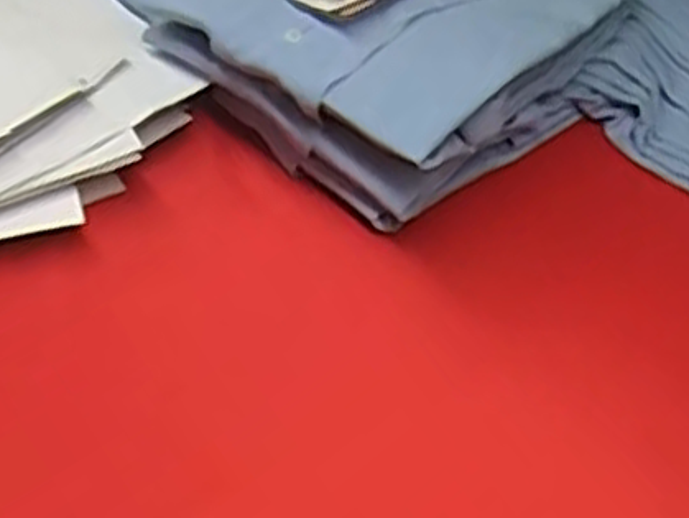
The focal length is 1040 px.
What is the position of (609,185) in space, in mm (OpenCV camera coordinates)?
(172, -48, 667)

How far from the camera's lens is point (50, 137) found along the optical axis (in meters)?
0.616

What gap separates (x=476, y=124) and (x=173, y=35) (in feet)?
0.674

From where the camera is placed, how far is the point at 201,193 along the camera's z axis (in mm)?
611

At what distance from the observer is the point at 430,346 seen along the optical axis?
1.844 feet

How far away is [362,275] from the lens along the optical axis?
1.939ft

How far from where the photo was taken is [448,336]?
0.573 m

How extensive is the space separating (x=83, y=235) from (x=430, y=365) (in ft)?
0.677

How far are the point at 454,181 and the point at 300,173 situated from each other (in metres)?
0.096

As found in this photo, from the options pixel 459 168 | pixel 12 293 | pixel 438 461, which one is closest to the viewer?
pixel 438 461

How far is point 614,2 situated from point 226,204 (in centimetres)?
28.9

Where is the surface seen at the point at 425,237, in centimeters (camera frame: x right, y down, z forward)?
(4.9, -1.3, 62.8)

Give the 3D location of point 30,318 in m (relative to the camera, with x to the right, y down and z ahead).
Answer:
(-0.165, 0.031, 0.555)

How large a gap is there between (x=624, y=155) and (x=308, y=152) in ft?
0.712

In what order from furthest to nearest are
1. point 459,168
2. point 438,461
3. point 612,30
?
point 612,30 > point 459,168 > point 438,461

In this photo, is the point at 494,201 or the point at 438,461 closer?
the point at 438,461

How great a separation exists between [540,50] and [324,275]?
7.39 inches

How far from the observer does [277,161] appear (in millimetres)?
646

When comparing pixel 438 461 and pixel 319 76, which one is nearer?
pixel 438 461

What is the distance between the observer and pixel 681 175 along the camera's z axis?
0.661 m

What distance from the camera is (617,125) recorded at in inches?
27.15

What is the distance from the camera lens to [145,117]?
2.089ft

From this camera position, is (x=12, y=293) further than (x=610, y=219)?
No
